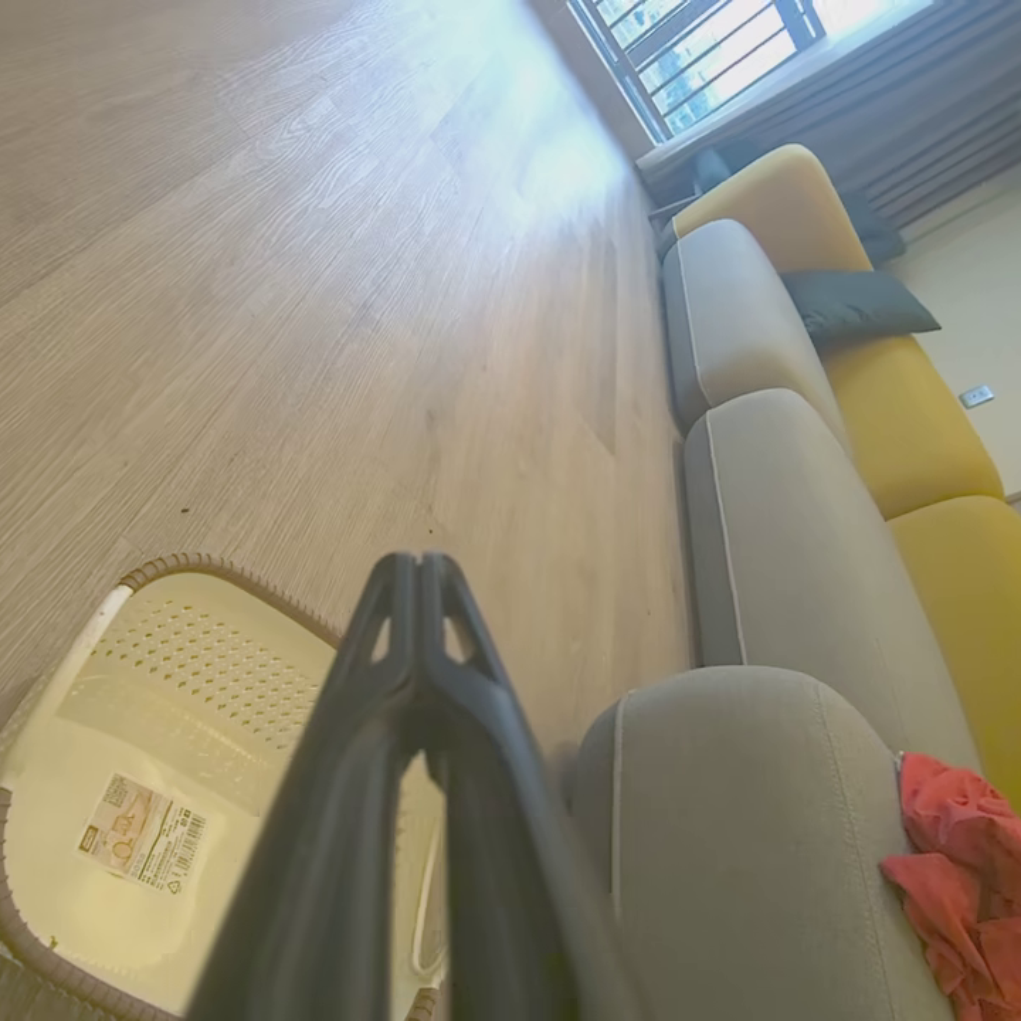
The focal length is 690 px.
Q: Suppose the red clothing gets bumped leftward in the photo. Does that move it toward the centre?
A) yes
B) no
A: A
Q: If this photo were printed as a transparency, would the red clothing appear on the right or left when viewed face-down?
A) right
B) left
A: B
